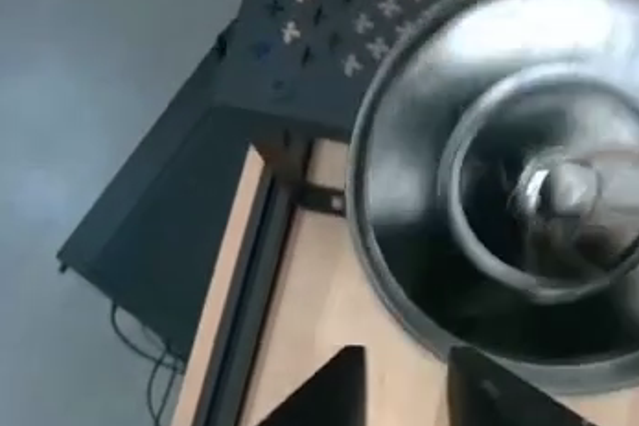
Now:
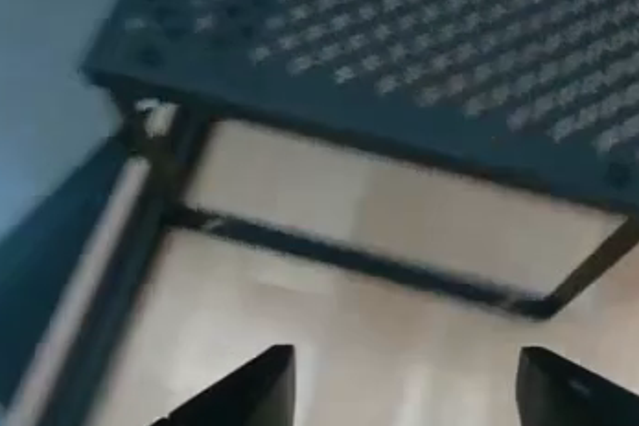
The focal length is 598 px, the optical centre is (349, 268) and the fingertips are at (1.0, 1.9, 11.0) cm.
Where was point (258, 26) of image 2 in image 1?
[347, 31]
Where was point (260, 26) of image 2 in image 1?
[349, 31]
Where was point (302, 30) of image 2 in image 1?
[392, 30]
